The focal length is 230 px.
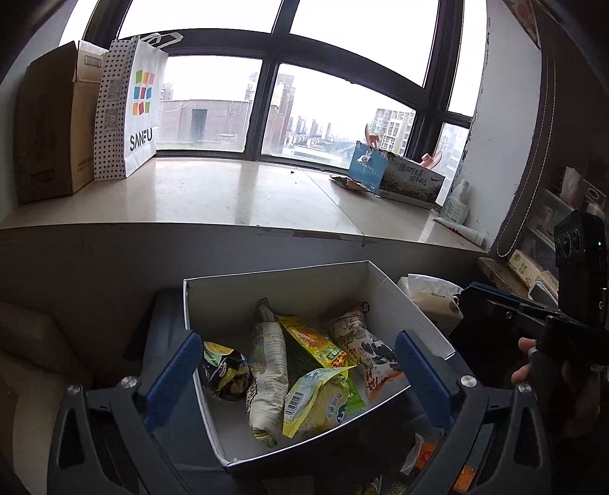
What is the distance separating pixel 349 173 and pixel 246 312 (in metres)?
0.780

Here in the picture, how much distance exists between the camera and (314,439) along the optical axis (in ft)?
0.460

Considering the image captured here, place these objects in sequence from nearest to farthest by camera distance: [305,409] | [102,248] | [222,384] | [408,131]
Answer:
[305,409] → [222,384] → [102,248] → [408,131]

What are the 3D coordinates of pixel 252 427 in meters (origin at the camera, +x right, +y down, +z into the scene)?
(-0.045, 0.153, 0.178)

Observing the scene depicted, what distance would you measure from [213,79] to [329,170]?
0.600 metres

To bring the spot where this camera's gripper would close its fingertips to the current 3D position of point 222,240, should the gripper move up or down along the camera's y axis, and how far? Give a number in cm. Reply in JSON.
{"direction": "up", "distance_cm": 7.4}

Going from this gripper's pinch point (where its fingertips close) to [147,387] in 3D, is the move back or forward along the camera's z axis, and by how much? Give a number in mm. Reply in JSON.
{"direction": "back", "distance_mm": 70}

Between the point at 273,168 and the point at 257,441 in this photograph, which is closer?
the point at 257,441

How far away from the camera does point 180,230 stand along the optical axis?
33.7cm

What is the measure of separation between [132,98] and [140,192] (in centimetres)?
29.5

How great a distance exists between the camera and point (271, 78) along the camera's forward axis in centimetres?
63.9

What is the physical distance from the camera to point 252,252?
395 millimetres

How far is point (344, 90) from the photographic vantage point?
0.740 meters

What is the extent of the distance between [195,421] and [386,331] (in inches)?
12.24

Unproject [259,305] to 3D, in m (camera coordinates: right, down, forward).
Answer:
(-0.057, 0.058, 0.322)

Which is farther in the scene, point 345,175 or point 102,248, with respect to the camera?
point 345,175

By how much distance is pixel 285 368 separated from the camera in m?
0.249

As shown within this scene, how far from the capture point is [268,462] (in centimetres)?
19.5

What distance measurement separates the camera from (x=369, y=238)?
1.466 ft

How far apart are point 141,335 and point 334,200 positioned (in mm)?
578

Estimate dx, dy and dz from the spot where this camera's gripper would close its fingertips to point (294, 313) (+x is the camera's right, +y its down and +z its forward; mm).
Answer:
(-9, 43, 233)

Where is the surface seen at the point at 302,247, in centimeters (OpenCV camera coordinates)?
(0.4, -3.0, 41.6)

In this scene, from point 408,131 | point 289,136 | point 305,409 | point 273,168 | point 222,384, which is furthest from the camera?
point 408,131

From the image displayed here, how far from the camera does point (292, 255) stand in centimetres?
42.0

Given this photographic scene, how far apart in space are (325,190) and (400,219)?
0.224 meters

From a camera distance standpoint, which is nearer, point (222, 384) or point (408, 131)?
point (222, 384)

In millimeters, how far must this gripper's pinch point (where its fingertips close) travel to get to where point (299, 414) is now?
119
